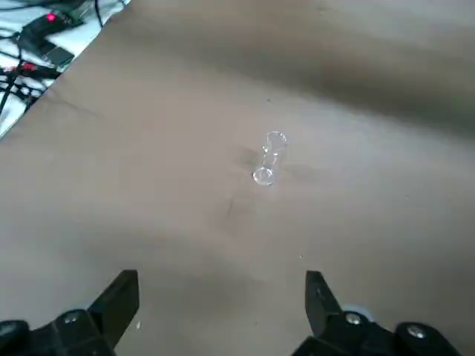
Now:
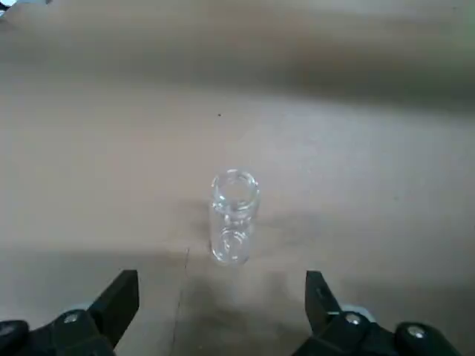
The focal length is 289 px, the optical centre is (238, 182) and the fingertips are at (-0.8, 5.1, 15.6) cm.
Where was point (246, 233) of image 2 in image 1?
[273, 169]
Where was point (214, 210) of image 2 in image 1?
[263, 150]
